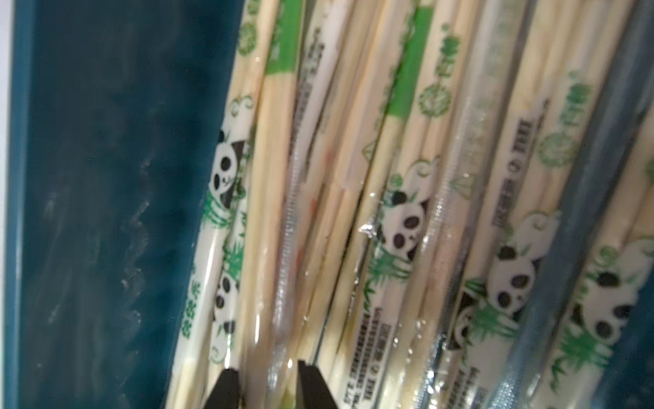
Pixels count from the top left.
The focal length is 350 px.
Q: What distance is pixel 561,288 from the camera at in cm?
A: around 10.2 centimetres
Q: how far between pixel 361,138 and pixel 407,12
Use cm.
A: around 3.1 centimetres
Q: Can you tell how far pixel 348,257 is from the camera in cm?
A: around 10.8 centimetres
Q: From the camera, how far is pixel 407,12 in cm?
A: around 8.9 centimetres
